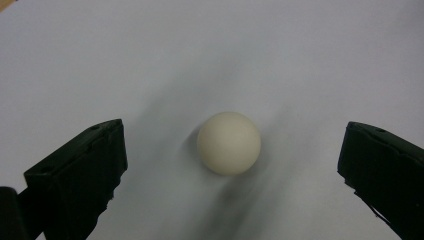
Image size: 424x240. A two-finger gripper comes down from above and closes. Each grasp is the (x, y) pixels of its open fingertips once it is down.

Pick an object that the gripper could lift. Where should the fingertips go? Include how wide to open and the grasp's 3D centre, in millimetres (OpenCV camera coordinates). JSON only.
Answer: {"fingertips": [[184, 140], [273, 156]], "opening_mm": 61, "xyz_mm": [11, 19, 148]}

